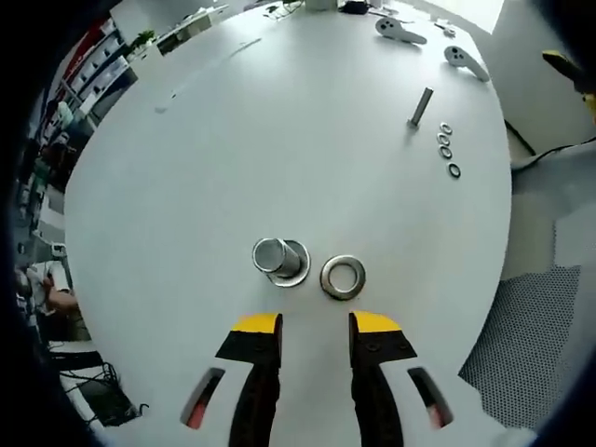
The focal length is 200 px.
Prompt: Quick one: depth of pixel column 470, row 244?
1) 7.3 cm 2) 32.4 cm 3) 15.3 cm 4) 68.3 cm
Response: 3)

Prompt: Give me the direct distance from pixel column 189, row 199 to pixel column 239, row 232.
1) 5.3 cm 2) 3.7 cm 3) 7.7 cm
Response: 3)

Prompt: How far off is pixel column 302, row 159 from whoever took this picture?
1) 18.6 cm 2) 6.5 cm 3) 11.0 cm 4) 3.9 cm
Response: 1)

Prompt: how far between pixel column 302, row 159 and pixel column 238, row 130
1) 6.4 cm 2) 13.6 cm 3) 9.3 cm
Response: 3)

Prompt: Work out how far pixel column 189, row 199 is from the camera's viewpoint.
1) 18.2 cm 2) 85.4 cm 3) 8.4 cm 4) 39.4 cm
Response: 1)

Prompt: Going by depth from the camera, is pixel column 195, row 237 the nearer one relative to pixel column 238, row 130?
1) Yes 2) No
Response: 1)

